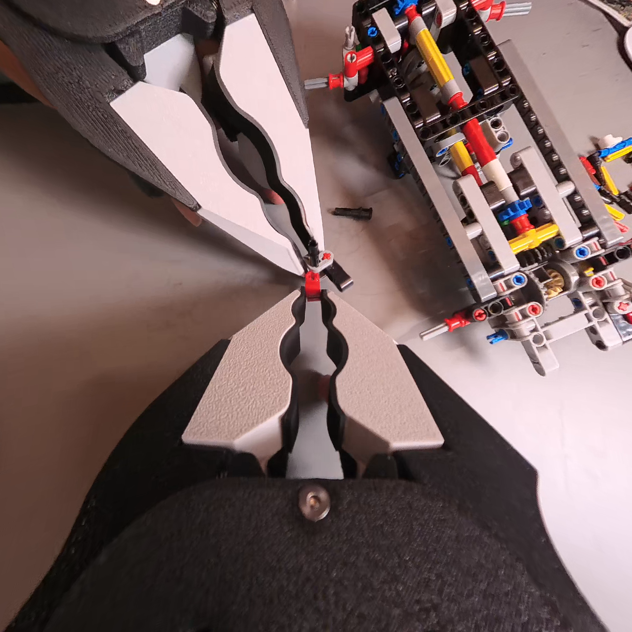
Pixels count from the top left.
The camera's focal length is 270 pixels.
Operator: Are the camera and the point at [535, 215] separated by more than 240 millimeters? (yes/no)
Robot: no
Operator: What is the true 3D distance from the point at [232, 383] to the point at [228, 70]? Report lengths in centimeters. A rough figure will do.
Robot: 12 centimeters
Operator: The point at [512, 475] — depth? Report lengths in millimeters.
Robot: 58 millimeters
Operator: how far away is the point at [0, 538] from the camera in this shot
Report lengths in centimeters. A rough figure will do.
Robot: 13 centimeters
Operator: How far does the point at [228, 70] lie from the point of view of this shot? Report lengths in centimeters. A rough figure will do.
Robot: 10 centimeters
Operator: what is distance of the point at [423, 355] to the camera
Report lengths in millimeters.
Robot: 162 millimeters
